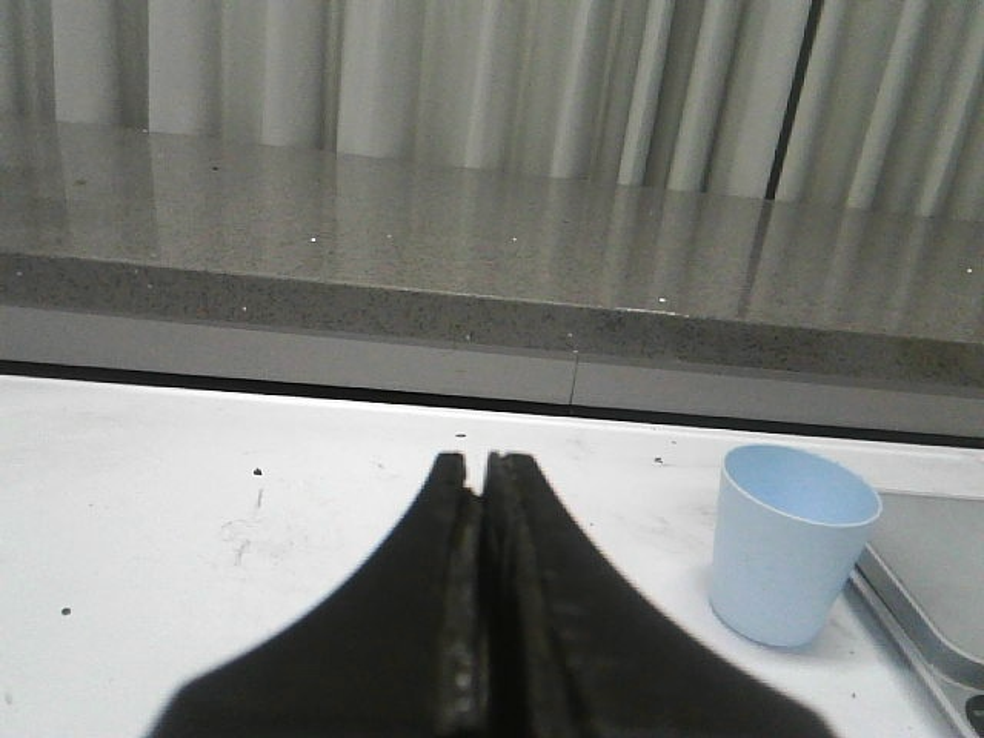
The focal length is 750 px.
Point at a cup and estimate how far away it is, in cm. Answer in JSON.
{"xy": [792, 541], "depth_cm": 35.6}
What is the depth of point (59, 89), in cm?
109.2
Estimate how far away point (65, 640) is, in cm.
34.0
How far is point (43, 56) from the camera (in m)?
1.102
